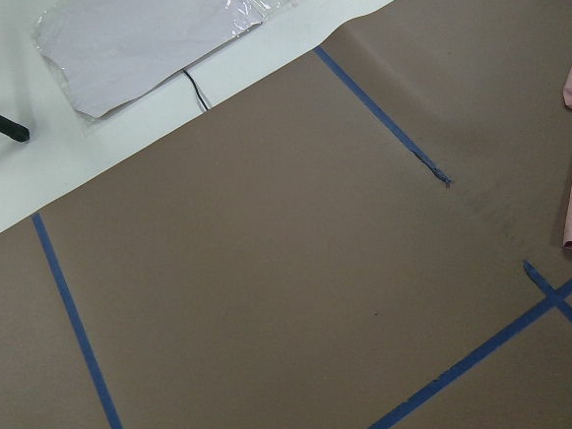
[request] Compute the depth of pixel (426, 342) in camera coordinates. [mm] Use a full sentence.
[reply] Relative to the camera, pixel (426, 342) sits at a depth of 421 mm.
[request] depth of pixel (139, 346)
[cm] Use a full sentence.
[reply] The estimated depth of pixel (139, 346) from the camera is 46.1 cm.
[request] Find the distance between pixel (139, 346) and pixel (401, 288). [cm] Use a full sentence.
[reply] The estimated distance from pixel (401, 288) to pixel (139, 346) is 26.6 cm.
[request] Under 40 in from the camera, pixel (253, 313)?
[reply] Yes.
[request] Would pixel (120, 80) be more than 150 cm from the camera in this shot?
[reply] No.
